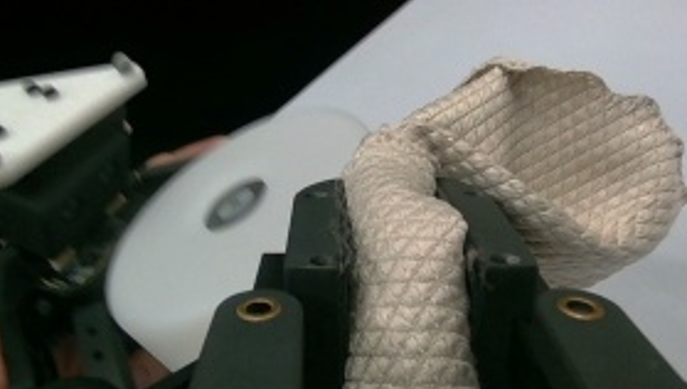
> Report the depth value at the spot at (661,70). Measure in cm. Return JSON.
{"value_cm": 28.6}
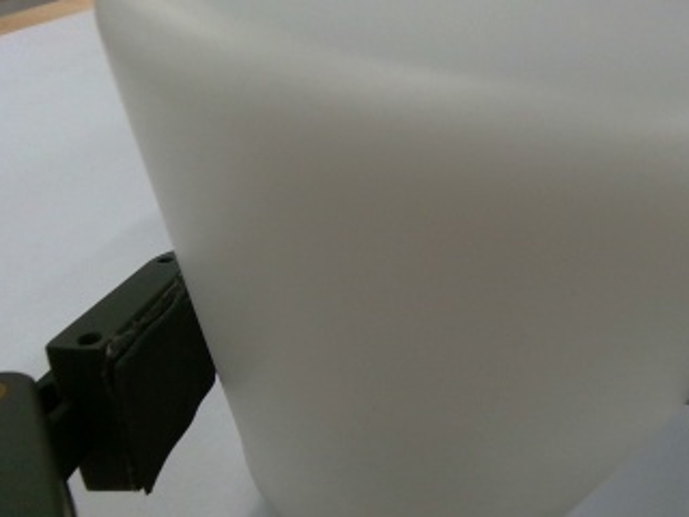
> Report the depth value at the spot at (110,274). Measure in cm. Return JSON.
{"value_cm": 18.1}
